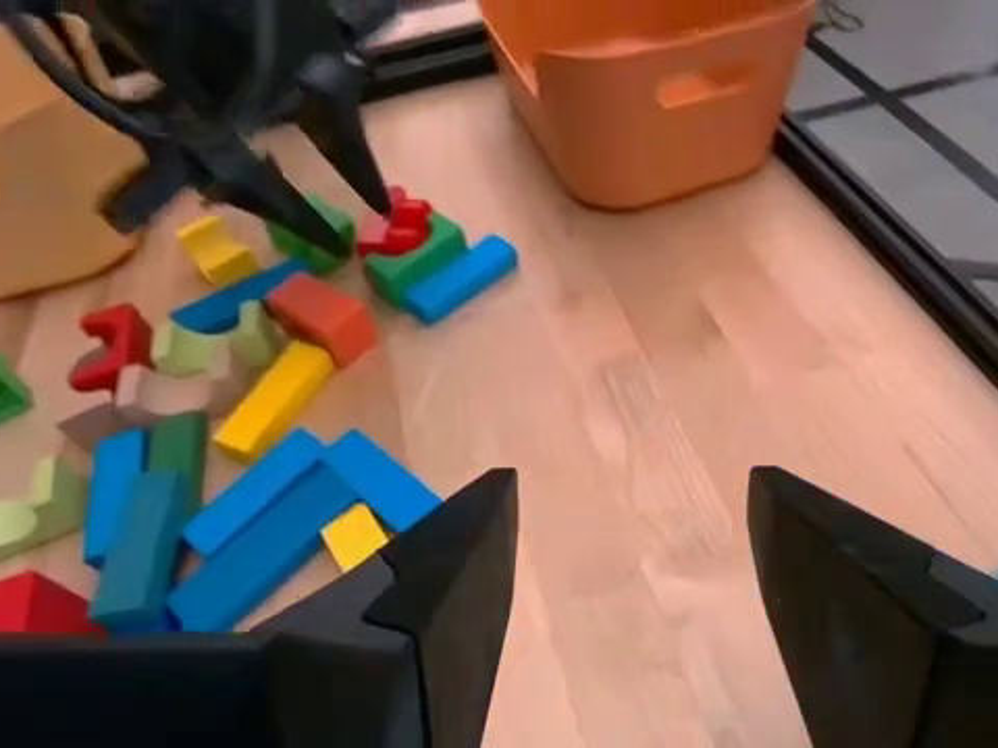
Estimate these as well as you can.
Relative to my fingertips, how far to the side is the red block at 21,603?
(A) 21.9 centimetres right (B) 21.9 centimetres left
B
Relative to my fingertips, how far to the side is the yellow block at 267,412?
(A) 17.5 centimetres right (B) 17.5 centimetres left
B
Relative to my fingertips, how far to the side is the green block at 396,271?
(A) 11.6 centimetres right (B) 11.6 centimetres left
B
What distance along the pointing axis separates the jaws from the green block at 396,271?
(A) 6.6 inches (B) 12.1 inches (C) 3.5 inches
B
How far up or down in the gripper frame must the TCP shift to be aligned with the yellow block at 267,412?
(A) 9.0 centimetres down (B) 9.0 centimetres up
A
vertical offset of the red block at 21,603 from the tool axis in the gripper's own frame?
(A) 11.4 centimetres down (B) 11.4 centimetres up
A
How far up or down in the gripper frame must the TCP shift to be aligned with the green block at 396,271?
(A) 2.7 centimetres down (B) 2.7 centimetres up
A
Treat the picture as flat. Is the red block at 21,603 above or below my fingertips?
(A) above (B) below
B
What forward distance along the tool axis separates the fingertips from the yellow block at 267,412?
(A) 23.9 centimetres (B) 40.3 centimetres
A
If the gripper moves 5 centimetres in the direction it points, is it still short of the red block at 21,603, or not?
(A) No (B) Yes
B
